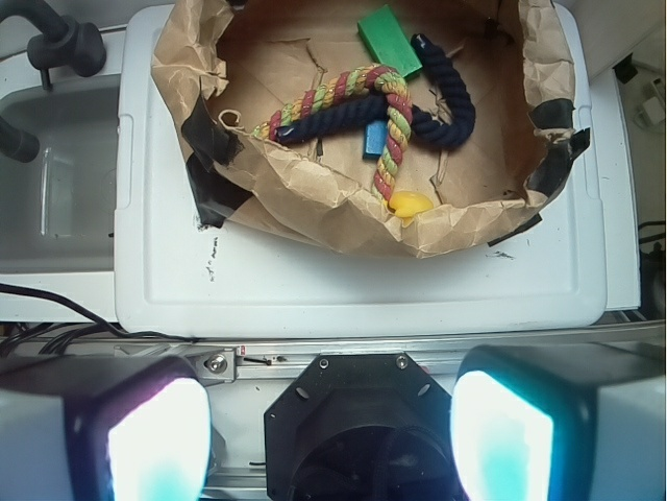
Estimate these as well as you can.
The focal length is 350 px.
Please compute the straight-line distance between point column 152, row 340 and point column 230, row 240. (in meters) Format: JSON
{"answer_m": 0.108}
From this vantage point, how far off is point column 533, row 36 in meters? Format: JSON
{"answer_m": 0.196}
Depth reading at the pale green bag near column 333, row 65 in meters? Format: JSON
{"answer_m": null}
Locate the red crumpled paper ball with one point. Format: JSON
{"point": null}
